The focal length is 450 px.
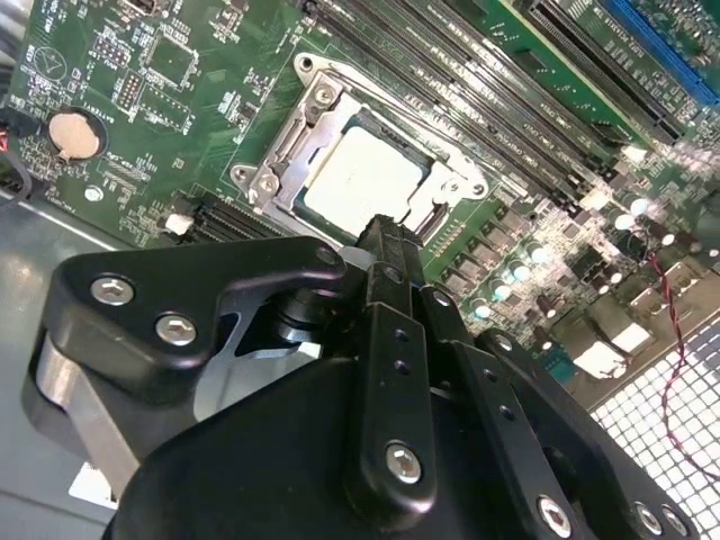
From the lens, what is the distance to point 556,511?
6.6 centimetres

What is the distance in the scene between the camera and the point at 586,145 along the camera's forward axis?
0.640ft

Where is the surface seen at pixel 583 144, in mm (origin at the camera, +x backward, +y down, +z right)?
(-194, -54, 99)

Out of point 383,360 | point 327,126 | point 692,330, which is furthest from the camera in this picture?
point 692,330

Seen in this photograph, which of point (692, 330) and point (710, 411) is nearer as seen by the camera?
point (710, 411)

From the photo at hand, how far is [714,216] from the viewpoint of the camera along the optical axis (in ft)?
0.700

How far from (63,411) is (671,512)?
0.109 m

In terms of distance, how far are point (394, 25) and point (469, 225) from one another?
9.5 cm

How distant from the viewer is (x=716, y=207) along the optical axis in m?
0.212

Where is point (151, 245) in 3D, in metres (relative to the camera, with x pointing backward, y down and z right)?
(-0.220, -0.011, -0.102)

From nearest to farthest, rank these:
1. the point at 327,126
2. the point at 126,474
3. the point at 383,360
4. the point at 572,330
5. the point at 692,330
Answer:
the point at 126,474 < the point at 383,360 < the point at 327,126 < the point at 692,330 < the point at 572,330

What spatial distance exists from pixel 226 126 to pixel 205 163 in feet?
0.066

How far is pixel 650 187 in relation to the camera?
209mm

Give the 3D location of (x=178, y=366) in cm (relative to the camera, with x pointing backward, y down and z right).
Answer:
(-6.5, 1.4, -2.6)

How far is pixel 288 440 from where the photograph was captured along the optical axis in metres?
0.065

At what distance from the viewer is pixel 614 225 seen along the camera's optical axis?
0.688 feet

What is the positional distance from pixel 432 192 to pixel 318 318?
111mm

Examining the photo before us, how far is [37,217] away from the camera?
19.9 cm

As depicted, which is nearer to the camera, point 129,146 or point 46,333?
point 46,333

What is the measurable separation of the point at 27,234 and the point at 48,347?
0.509 feet

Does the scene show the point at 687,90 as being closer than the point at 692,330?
Yes

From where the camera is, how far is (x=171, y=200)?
0.683ft

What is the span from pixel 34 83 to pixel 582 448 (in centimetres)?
23.1
